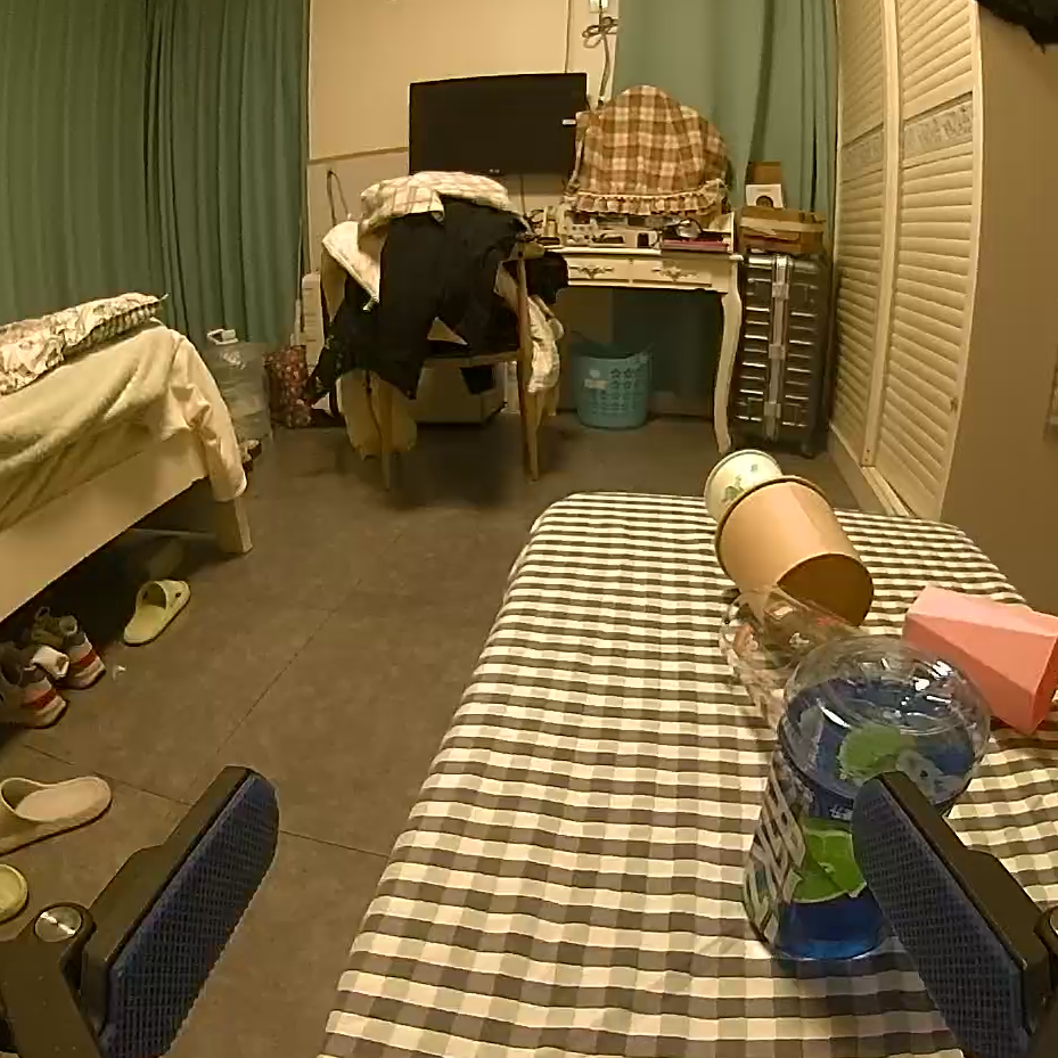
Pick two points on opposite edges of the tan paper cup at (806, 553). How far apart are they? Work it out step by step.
Physical span ≈ 7.2 cm
Edges: (742, 590), (842, 533)
Apparent span = √((842 - 742)² + (590 - 533)²) = 115 px
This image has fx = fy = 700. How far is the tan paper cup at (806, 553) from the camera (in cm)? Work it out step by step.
Distance = focal length × physical span / apparent span = 700 × 7.2 / 115 = 43.8 cm
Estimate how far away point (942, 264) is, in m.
1.359
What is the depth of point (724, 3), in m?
2.063
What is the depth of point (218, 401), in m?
1.518
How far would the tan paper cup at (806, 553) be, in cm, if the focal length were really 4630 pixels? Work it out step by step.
Distance = focal length × physical span / apparent span = 4630 × 7.2 / 115 = 289.9 cm
